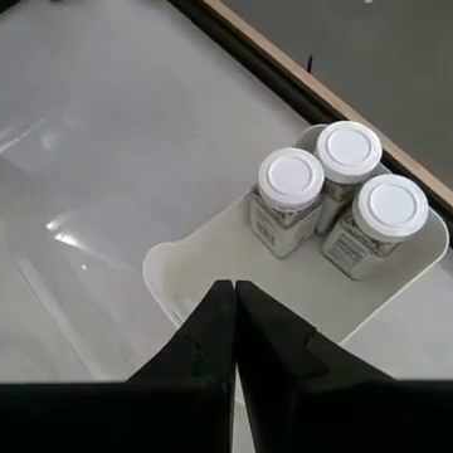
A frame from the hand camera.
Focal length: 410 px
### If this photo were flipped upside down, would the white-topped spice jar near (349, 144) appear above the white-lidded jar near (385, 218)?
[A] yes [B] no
[B]

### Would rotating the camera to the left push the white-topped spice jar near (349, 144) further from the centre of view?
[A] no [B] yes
[B]

